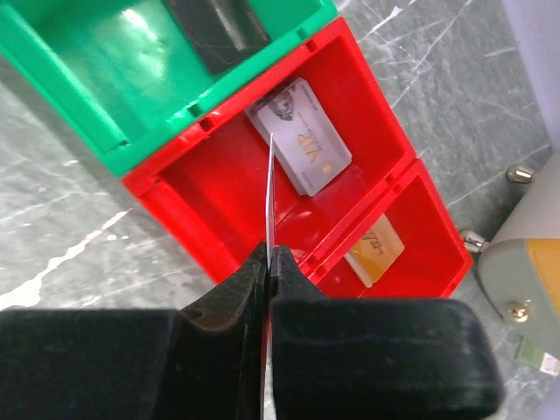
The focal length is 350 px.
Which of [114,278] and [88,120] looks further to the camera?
[114,278]

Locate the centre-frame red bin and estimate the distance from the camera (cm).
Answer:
[210, 175], 27.6 cm

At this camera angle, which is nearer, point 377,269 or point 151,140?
point 151,140

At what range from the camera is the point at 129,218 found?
25.5 centimetres

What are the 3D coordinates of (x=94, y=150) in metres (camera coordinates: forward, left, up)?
(0.214, 0.121, 0.035)

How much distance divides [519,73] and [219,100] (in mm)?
443

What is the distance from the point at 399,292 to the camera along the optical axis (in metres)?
0.328

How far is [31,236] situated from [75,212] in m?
0.030

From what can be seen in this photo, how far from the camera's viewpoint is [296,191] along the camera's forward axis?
310mm

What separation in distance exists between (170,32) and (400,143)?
0.633 feet

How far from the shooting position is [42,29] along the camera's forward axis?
22.3 cm

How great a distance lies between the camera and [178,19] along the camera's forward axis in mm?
254

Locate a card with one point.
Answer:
(270, 188)

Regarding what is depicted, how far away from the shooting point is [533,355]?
18.82 inches

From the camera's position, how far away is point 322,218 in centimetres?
27.4

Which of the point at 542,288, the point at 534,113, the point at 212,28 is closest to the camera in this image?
the point at 212,28

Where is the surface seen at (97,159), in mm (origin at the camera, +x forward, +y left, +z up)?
(243, 135, 34)

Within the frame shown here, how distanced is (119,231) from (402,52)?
324 mm

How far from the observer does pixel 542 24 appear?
1.411 ft
